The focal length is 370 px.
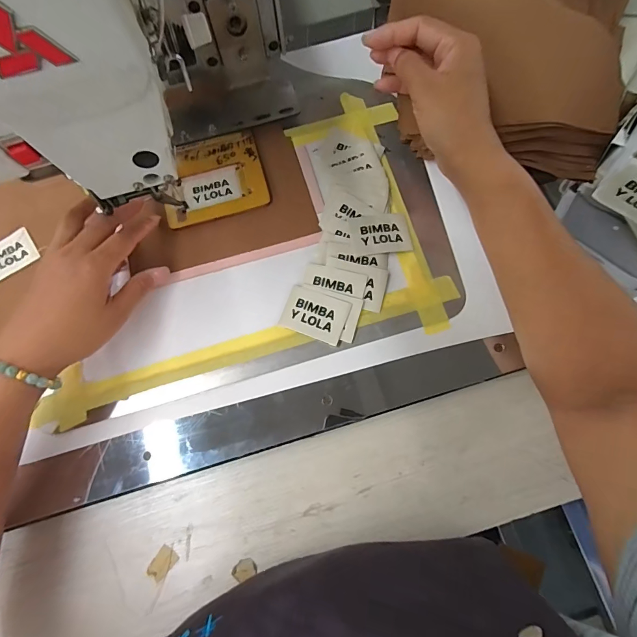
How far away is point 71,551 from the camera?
321mm

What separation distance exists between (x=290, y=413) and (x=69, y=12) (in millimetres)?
287

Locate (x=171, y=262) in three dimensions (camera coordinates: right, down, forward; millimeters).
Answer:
(-142, -55, 362)

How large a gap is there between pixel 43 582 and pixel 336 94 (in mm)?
548

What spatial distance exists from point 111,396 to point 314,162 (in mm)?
302

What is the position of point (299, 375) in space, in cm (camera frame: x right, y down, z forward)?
(-1.7, 5.1, 33.5)

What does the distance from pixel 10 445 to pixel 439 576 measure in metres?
0.31

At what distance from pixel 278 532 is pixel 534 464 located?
0.23 m

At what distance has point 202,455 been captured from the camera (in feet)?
1.04

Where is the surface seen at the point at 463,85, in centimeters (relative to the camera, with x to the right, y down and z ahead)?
(11.1, -17.8, 28.4)

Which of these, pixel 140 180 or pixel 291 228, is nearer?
pixel 140 180

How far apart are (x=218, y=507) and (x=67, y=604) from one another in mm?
145

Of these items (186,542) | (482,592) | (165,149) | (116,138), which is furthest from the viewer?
(186,542)

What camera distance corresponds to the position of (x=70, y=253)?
0.977 ft

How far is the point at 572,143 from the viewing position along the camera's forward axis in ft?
1.16

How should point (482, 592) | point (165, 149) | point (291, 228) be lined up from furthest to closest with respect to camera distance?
1. point (291, 228)
2. point (165, 149)
3. point (482, 592)

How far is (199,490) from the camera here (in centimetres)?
32.7

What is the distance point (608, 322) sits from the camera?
271mm

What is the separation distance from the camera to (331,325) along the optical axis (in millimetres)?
338

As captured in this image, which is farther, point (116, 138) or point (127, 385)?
point (127, 385)

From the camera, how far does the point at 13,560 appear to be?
319 millimetres

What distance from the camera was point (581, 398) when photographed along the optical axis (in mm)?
281

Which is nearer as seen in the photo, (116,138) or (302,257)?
(116,138)
